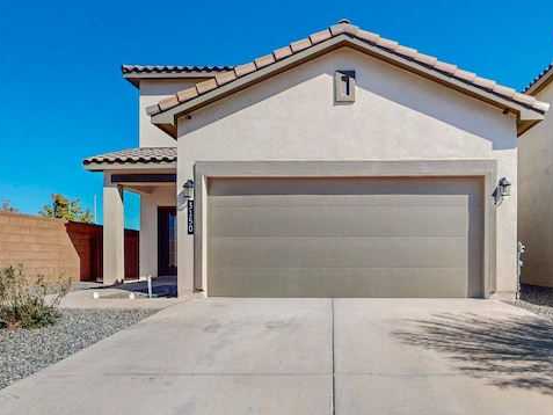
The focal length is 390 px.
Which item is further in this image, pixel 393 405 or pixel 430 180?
pixel 430 180

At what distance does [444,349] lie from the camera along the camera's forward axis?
14.1ft

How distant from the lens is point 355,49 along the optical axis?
747cm

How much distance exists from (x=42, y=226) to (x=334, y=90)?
835 cm

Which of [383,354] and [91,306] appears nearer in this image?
[383,354]

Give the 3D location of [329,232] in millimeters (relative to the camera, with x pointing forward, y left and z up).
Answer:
(7537, -1031, -474)

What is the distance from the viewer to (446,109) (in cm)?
727

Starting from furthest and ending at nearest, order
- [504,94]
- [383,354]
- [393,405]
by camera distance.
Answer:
[504,94]
[383,354]
[393,405]

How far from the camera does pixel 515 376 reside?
11.6 feet

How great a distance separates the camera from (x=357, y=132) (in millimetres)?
7423

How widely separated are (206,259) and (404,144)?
4381 mm

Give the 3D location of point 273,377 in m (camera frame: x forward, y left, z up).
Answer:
(3.63, 0.03, -1.55)

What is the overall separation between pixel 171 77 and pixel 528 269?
12.8m

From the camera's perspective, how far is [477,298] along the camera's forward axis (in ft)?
23.8

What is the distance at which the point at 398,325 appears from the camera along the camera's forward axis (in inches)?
211

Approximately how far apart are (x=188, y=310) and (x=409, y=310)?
11.9 ft

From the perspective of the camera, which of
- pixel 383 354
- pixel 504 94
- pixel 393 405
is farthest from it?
pixel 504 94

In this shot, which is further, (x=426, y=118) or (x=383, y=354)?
(x=426, y=118)

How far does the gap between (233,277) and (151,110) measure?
3582mm

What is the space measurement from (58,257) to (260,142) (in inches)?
280

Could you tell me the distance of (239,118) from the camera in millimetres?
7607

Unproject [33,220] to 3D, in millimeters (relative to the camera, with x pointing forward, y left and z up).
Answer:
(10290, 6241, -332)

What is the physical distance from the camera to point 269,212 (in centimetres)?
768
